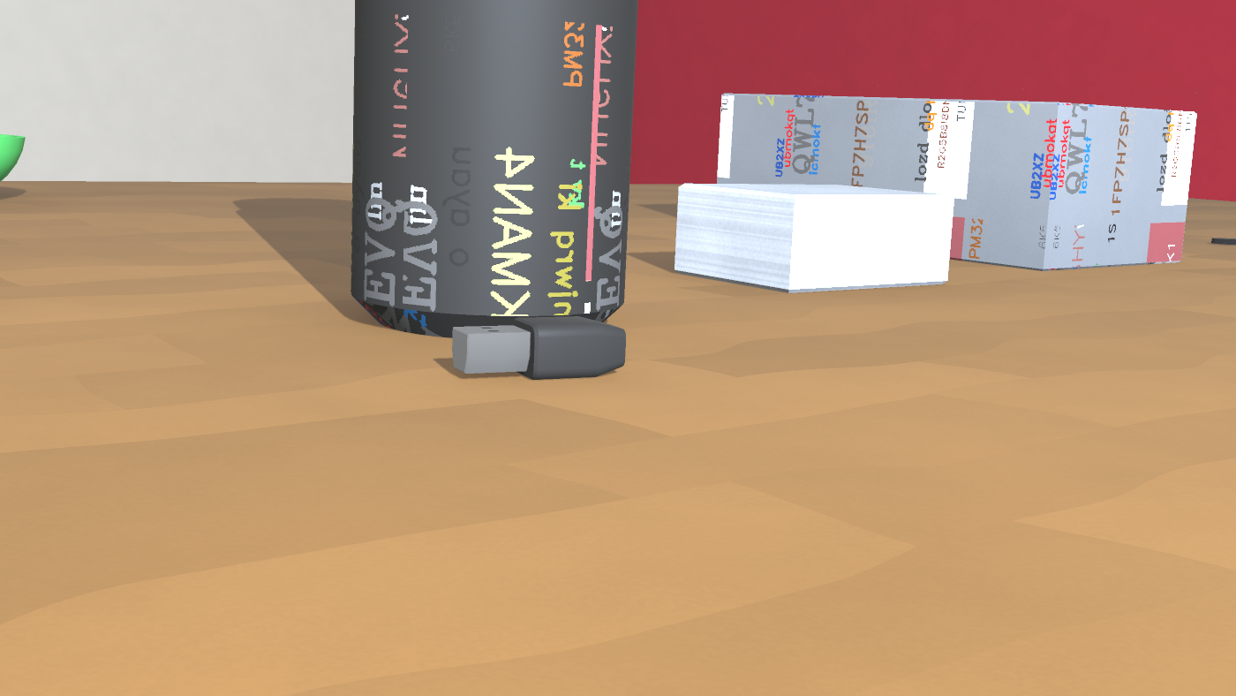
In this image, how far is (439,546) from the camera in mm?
158

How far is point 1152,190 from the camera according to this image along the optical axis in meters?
0.541

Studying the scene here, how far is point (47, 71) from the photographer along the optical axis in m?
2.996

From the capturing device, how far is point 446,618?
13.5 centimetres

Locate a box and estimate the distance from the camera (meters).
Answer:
(991, 166), 0.514 meters

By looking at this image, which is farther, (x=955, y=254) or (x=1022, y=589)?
(x=955, y=254)

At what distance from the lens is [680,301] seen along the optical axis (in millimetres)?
375

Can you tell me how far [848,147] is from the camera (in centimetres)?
56.4

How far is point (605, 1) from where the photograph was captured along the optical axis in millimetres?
293

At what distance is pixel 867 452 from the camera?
212mm

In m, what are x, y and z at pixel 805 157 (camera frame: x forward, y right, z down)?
(0.581, 0.076, -0.077)

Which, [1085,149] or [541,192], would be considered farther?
[1085,149]

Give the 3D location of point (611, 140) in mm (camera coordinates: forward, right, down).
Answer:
(301, -1, -43)

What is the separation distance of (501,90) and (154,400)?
97mm

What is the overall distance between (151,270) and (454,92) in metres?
0.144

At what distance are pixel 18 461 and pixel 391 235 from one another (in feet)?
0.395

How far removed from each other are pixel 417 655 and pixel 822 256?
0.977 ft
